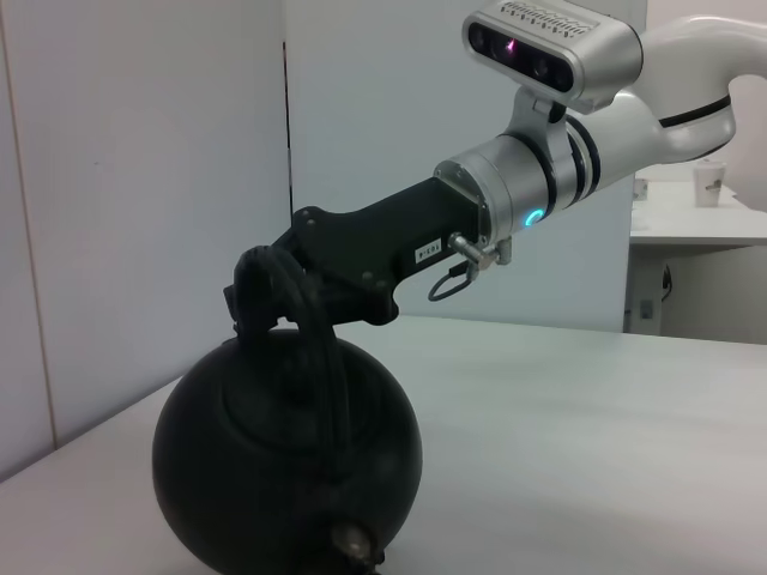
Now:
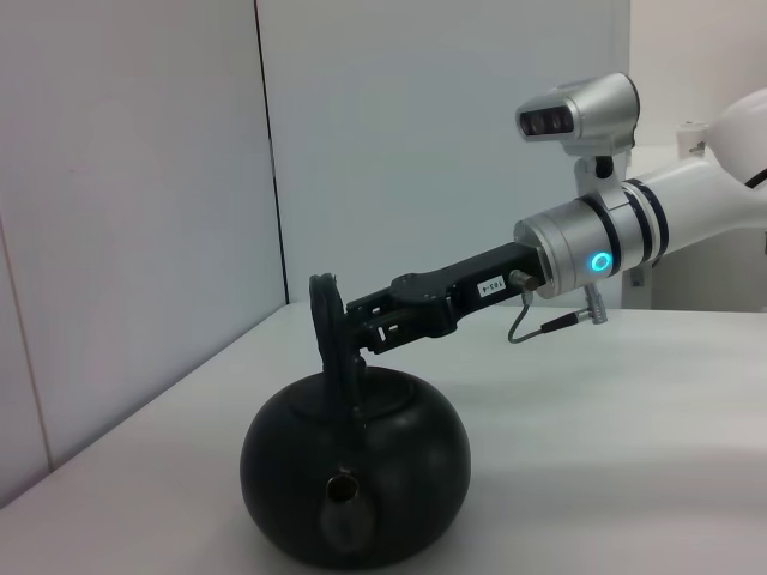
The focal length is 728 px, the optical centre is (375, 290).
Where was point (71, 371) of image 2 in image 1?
[80, 355]
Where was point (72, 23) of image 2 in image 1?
[105, 23]
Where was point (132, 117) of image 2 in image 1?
[156, 117]
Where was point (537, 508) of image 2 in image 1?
[518, 511]
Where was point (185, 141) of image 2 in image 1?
[205, 143]
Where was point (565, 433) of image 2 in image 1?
[553, 444]
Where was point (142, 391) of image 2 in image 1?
[146, 380]
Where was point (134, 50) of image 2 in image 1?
[162, 53]
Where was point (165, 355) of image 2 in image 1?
[172, 347]
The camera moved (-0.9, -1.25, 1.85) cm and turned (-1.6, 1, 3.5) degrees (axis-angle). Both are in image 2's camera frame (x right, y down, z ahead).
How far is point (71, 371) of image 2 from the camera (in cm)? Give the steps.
In image 1: (80, 355)
Lens distortion: small
Corrected for the turn = (80, 355) rotated by (1.6, -1, -3.5) degrees = (70, 353)
Disparity in y = 353 - 371 = -18 px
Pixels from centre = 353 - 290 = 63 px
Depth = (focal length · move down - pixels from centre · move ahead) / disparity = (728 · (-1.25) - 63 · 1.85) / (-18) = (-910 - 116.55) / (-18) = -1026.55 / (-18) = 57.0 cm
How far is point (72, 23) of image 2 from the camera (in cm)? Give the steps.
In image 1: (105, 23)
Lens distortion: small
Corrected for the turn = (105, 23) rotated by (1.6, -1, -3.5) degrees = (71, 16)
Disparity in y = 16 - 23 = -7 px, too small to triangulate
Depth by eye ≈ 56.2 cm
